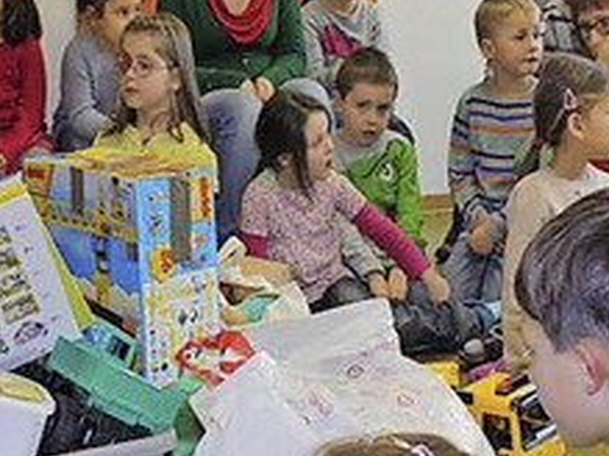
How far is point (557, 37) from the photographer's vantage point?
5.67 m

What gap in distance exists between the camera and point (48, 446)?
2.93 meters

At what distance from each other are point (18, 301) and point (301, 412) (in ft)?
1.72

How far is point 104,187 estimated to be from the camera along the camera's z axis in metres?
3.22

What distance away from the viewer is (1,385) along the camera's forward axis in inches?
114

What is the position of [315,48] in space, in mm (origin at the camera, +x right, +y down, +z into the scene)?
(32, -506, 5942)

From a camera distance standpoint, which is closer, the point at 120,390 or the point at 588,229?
the point at 588,229

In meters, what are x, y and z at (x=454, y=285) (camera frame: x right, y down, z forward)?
(0.37, 0.14, 5.11)

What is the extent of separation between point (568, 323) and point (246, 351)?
128 cm

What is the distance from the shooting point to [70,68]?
580cm

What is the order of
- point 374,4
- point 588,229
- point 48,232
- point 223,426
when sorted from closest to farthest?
point 588,229, point 223,426, point 48,232, point 374,4

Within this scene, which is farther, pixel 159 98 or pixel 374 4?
pixel 374 4

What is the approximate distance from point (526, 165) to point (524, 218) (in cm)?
42

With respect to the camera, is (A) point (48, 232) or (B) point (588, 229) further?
(A) point (48, 232)

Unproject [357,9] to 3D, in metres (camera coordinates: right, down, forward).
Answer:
(0.15, -0.63, 6.08)

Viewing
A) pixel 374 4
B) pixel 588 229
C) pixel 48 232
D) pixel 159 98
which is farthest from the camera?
pixel 374 4

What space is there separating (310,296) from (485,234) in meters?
0.47

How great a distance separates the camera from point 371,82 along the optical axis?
17.2 ft

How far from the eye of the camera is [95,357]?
9.83ft

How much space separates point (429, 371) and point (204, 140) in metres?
1.45

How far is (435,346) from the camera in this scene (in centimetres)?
488

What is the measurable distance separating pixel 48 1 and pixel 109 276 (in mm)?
3161

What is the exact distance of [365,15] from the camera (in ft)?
20.0
